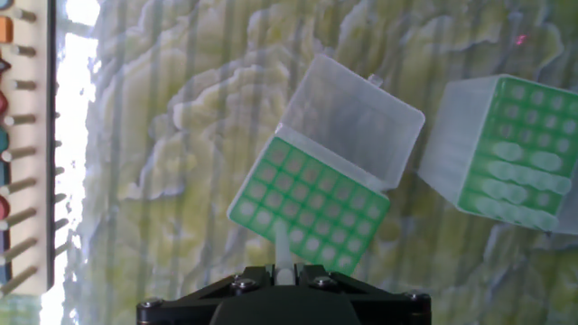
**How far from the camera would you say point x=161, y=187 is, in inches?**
19.5

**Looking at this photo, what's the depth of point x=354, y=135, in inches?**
18.8

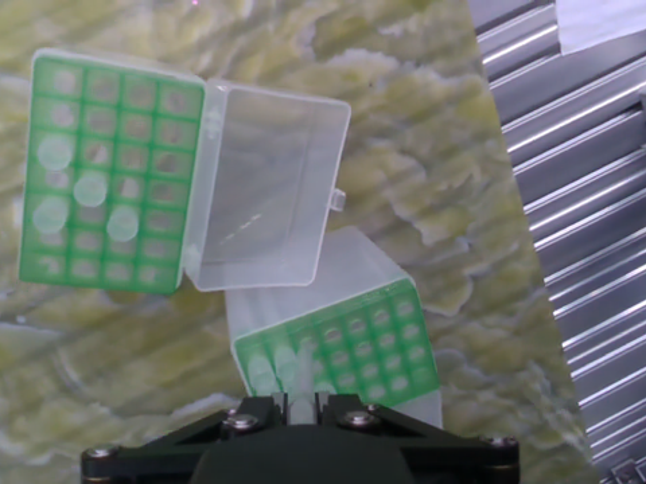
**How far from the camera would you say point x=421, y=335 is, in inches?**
15.8

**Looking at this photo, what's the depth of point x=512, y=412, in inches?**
24.3

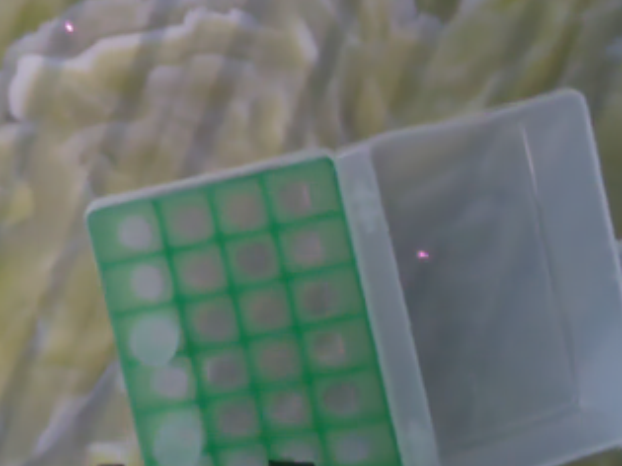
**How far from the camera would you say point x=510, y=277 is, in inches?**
16.9

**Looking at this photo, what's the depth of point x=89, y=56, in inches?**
16.3

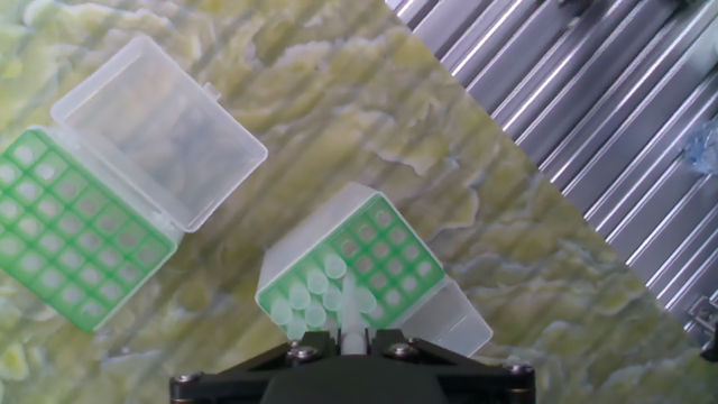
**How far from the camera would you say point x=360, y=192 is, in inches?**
16.9

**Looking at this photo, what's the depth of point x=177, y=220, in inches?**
15.0

